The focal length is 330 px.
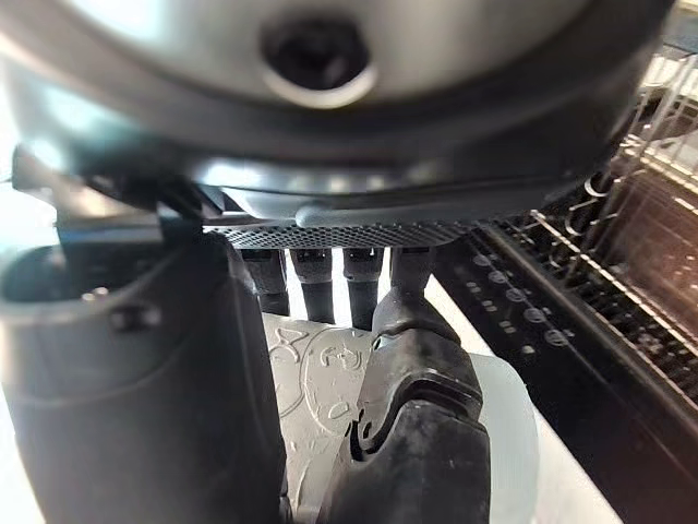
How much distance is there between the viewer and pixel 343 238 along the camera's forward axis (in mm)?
86

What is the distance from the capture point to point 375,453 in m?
0.07

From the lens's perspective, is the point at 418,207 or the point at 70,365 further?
the point at 418,207

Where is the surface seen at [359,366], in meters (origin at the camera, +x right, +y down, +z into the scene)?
(0.003, 0.027, 0.097)

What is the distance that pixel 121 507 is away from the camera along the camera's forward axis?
44mm

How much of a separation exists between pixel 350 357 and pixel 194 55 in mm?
81

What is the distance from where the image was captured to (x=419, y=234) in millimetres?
84

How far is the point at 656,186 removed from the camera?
0.34 metres

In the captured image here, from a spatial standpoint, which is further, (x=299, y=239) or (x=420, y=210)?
(x=299, y=239)

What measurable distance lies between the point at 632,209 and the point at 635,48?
392 millimetres

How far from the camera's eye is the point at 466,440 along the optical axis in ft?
0.23

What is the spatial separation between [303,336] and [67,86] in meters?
0.08

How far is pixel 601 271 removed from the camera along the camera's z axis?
0.32 metres

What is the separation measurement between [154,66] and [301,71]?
0.02m

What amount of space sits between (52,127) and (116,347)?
0.101 feet

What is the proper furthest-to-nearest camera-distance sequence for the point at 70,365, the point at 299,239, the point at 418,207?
1. the point at 299,239
2. the point at 418,207
3. the point at 70,365

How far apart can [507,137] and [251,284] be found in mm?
50

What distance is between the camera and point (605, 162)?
0.205 feet

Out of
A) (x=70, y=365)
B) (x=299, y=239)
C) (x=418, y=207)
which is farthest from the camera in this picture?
(x=299, y=239)

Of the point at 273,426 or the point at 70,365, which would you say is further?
the point at 273,426

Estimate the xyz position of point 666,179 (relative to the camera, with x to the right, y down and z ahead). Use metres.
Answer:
(0.335, -0.099, 0.340)

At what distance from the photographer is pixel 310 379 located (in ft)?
0.31

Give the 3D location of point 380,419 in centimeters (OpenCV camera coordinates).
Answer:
(0.7, 3.2, 7.3)
